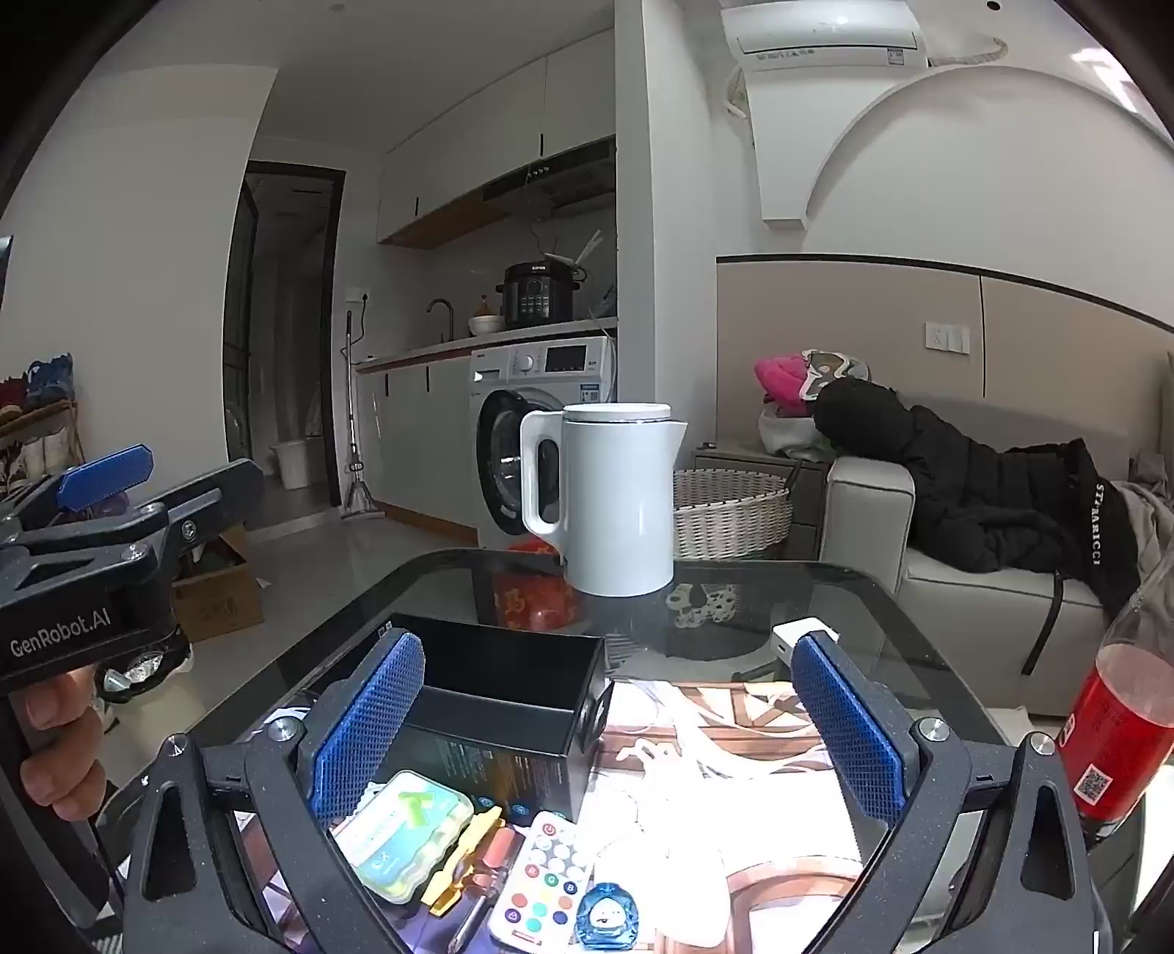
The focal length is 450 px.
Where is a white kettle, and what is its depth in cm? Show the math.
Location: (617, 452)
Edges: (603, 403), (603, 595)
Size in pixels = 595 - 403 = 192 px
Actual size ≈ 22.5 cm
Distance = focal length · actual size / size in pixels = 450 · 22.5 / 192 = 52.7 cm
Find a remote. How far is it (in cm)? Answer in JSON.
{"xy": [548, 879], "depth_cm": 16.8}
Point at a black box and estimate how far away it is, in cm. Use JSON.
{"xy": [507, 717], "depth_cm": 31.1}
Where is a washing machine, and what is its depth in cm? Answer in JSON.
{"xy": [536, 376], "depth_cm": 138.4}
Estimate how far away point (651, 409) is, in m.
0.498
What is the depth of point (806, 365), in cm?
129.8
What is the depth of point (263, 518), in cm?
204.9
